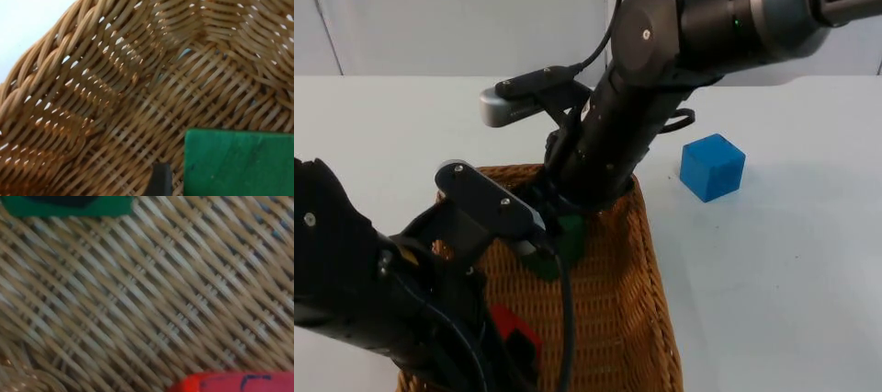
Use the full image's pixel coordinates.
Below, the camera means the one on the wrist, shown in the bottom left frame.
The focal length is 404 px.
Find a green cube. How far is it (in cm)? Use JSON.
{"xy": [63, 201], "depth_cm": 12.6}
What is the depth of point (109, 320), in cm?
16.3
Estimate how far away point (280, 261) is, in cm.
16.2
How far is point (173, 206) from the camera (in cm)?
16.6
